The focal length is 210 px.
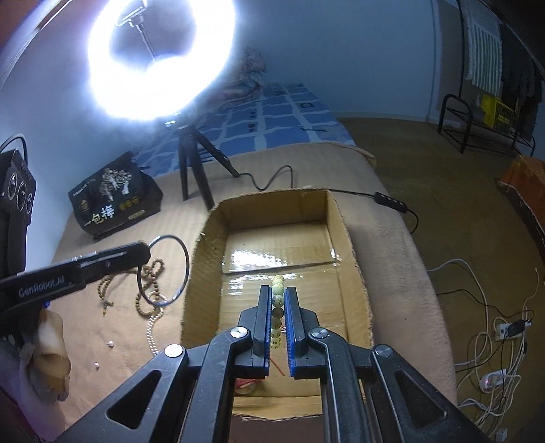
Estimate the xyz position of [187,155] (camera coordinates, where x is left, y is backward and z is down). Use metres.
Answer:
(0.149, -0.322, -0.141)

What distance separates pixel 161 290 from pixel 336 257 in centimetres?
26.9

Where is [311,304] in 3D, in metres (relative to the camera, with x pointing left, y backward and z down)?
(-0.045, -0.242, 0.081)

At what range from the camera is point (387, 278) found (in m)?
0.252

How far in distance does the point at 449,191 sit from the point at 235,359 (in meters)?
1.192

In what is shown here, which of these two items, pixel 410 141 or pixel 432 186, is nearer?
pixel 432 186

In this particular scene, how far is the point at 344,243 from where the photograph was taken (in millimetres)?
233

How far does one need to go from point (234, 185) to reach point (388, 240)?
0.321 m

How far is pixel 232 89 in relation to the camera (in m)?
0.842

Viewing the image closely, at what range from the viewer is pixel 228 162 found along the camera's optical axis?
0.421 meters

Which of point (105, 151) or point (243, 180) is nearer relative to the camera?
point (243, 180)

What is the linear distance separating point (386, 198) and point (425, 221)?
55.5cm

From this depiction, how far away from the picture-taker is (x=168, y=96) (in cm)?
23.4

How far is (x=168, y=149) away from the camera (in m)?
0.701

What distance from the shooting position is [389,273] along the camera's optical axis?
25.7cm

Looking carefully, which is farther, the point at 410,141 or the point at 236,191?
the point at 410,141

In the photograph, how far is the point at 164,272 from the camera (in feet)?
1.027

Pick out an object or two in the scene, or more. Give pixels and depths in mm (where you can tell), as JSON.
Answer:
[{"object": "box", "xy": [336, 218], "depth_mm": 262}, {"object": "bangle", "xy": [186, 259]}, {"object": "pale green bead bracelet", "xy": [278, 290]}]
